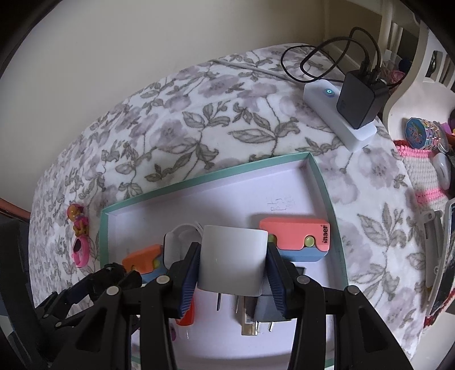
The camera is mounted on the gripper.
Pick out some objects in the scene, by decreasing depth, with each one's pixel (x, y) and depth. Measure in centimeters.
- white green tray: [241, 195], 19.9 cm
- white power strip: [322, 96], 18.6 cm
- gray charger: [266, 310], 12.5 cm

